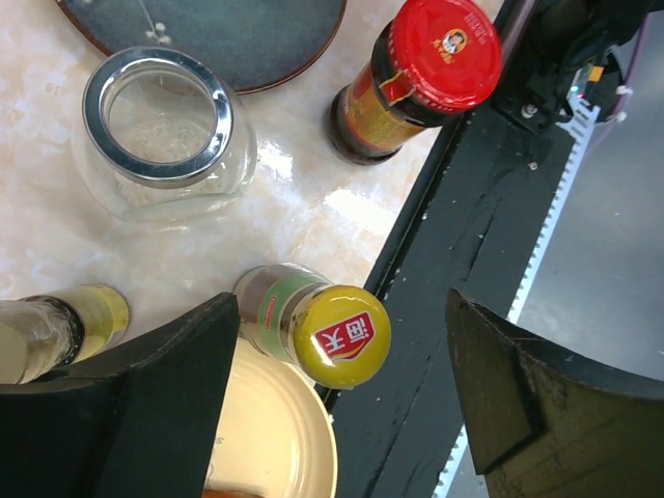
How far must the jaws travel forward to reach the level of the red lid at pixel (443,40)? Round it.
About 14 cm, forward only.
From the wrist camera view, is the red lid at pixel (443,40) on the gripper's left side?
no
